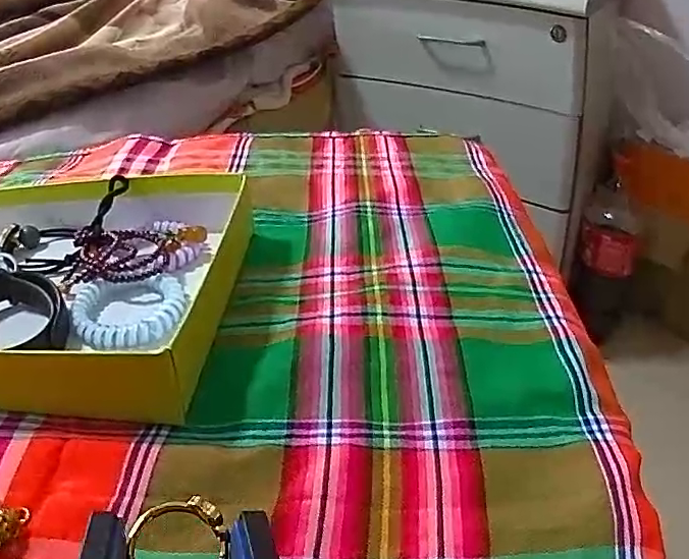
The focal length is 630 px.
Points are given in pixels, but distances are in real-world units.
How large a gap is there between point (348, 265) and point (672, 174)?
893mm

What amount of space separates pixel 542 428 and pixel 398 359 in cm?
6.3

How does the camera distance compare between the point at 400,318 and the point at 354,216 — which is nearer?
the point at 400,318

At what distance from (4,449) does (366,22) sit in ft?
2.784

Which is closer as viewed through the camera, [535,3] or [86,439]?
[86,439]

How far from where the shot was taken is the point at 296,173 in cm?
39.3

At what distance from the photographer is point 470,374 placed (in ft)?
0.779

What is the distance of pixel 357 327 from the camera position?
0.258 m

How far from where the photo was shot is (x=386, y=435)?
211 millimetres

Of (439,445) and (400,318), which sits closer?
(439,445)

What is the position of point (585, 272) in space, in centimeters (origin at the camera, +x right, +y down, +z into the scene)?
(41.2, -2.4, 101.2)

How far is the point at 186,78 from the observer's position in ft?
2.506

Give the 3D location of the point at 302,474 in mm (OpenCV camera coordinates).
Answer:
(-12, 63, 195)

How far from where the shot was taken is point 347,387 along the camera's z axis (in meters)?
0.231

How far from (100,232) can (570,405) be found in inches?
9.19

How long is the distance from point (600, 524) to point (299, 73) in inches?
35.94

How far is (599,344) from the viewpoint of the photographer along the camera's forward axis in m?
1.049

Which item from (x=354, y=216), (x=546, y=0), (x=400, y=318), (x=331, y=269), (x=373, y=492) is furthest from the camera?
(x=546, y=0)

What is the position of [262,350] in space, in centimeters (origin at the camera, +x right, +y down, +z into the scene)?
(-3.3, 2.9, 24.9)

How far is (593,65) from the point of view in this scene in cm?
82.0

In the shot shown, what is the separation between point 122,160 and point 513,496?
335mm

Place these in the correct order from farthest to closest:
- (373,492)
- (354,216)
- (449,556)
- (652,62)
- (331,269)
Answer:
(652,62), (354,216), (331,269), (373,492), (449,556)

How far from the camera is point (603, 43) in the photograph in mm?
855
